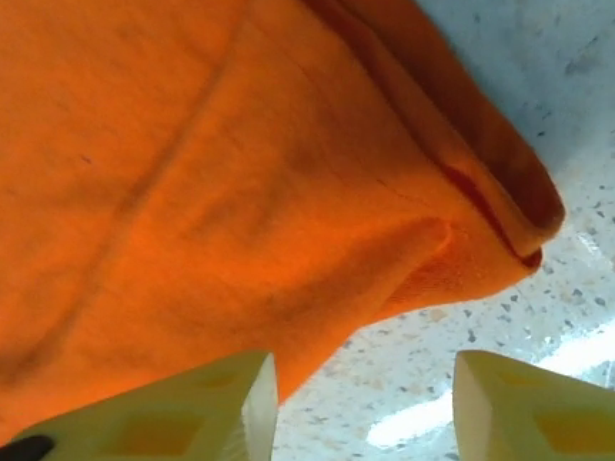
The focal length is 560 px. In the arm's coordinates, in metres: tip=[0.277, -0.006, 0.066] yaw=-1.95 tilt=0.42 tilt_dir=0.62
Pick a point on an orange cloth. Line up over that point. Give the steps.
Orange cloth: at (193, 142)
Where the gripper would land: (432, 268)
Offset right in the picture ≈ -0.070 m
Offset up in the picture ≈ 0.027 m
Picture right, in the arm's axes = (cos(yaw), sin(yaw)) = (cos(-1.95), sin(-1.95)) = (-0.370, -0.929)
Picture up, in the arm's axes = (-sin(yaw), cos(yaw)) = (0.929, -0.370)
Move = offset right · picture right + offset up · picture up = -0.070 · (-0.370, -0.929) + 0.027 · (0.929, -0.370) = (0.051, 0.055) m
New position = tip + move = (0.277, -0.006) + (0.051, 0.055) = (0.328, 0.049) m
Distance to move = √(0.051² + 0.055²) = 0.075 m
Lined up before the move (within 0.02 m)? 0.075 ≥ 0.02, so no
